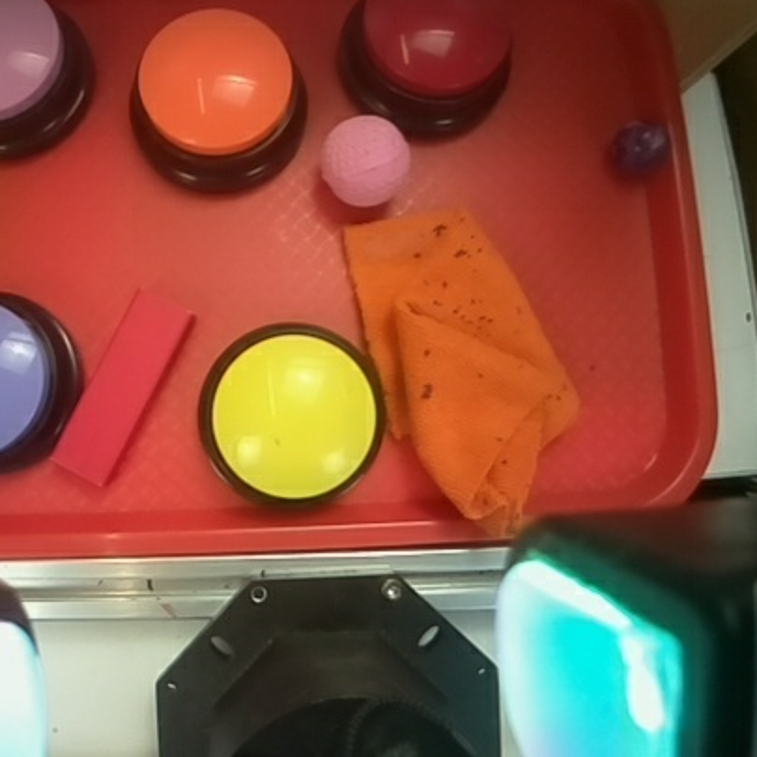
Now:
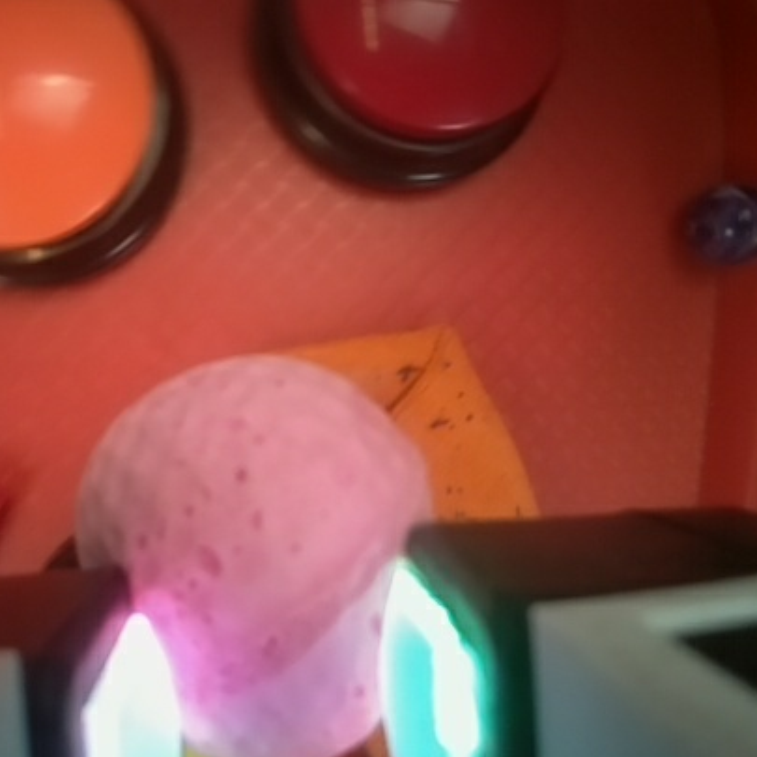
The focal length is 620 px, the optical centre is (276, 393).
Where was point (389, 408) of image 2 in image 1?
[431, 251]
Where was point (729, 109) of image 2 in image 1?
[635, 86]
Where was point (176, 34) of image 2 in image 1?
[295, 64]
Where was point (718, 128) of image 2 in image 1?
[629, 97]
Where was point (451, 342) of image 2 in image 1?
[464, 214]
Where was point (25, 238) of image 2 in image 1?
[225, 146]
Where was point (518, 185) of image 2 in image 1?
[500, 135]
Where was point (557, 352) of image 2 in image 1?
[539, 232]
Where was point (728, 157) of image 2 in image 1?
[638, 114]
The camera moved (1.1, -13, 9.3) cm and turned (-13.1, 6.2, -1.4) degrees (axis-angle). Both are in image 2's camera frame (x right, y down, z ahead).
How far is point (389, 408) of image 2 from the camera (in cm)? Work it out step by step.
In image 1: (431, 251)
Lens distortion: small
With the camera's turn undone = (431, 251) rotated by (13.1, -6.2, 1.4) degrees = (376, 99)
Disparity in y = 99 - 408 = -309 px
Pixels from centre = 99 - 393 = -294 px
Depth = (focal length × move down - pixels from centre × move ahead) / disparity = (620 × (-13) - (-294) × 9.3) / (-309) = (-8060 - (-2734.2)) / (-309) = -5325.8 / (-309) = 17.2 cm
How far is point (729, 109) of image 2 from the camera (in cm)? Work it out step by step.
In image 1: (635, 86)
Lens distortion: too large to triangulate
Estimated depth ≈ 18.8 cm
